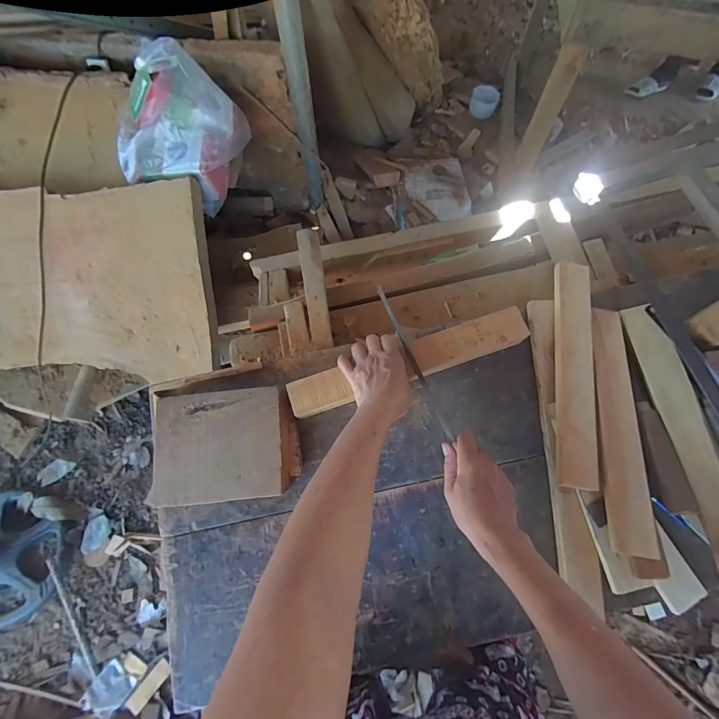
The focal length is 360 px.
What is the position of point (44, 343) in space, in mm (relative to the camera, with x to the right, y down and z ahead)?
(-913, -46, 1055)

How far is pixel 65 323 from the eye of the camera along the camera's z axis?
1020 millimetres

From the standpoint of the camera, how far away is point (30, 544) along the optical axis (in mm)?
1138

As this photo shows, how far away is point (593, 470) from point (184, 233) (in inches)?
37.87

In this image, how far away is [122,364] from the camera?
3.383 ft

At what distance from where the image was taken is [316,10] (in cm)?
98.2

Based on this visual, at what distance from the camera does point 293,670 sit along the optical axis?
0.197 m

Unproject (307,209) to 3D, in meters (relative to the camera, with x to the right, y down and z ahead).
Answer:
(-0.209, -0.596, 1.448)

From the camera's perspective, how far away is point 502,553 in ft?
1.208

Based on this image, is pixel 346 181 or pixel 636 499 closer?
pixel 636 499

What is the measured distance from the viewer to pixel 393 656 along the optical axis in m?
0.461

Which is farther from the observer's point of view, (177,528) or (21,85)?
(21,85)

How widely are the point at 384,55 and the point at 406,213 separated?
0.539 m

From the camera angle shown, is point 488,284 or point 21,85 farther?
point 21,85

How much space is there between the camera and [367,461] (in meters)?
0.342

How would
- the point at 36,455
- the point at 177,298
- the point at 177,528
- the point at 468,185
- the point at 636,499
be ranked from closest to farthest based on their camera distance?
the point at 636,499, the point at 177,528, the point at 177,298, the point at 36,455, the point at 468,185

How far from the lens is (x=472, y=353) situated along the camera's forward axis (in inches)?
19.83

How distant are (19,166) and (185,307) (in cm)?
65.9

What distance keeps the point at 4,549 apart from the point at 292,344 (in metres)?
1.268

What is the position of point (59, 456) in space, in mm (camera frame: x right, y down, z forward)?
(-1042, 336, 1266)

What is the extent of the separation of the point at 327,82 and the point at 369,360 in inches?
47.67

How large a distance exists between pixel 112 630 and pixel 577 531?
4.414 feet

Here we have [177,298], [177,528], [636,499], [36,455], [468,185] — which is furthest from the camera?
[468,185]
